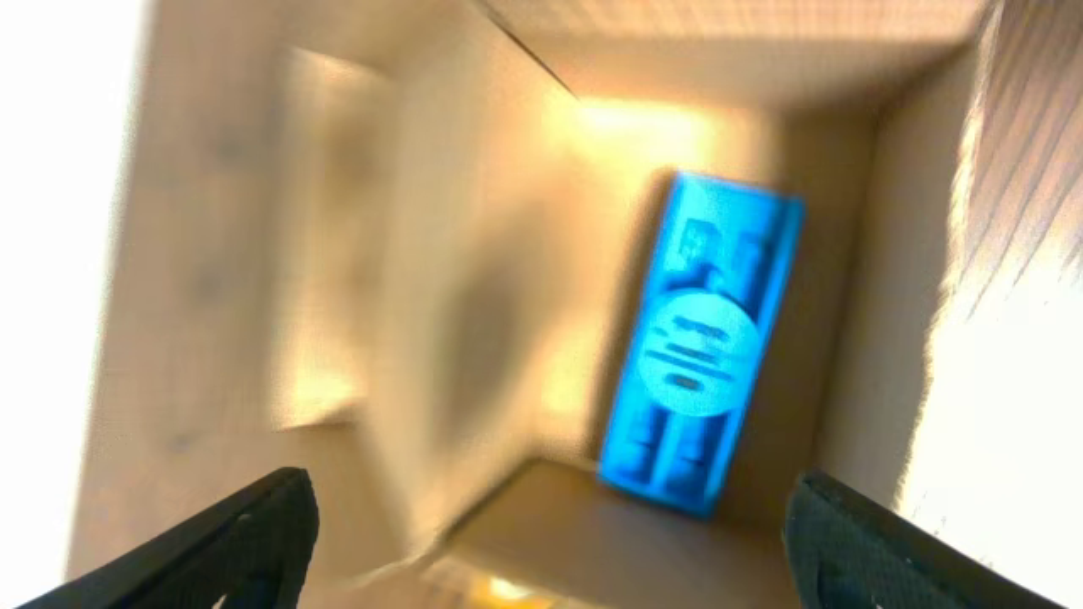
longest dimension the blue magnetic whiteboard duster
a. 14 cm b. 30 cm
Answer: a.
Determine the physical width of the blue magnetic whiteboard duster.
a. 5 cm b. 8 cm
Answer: a.
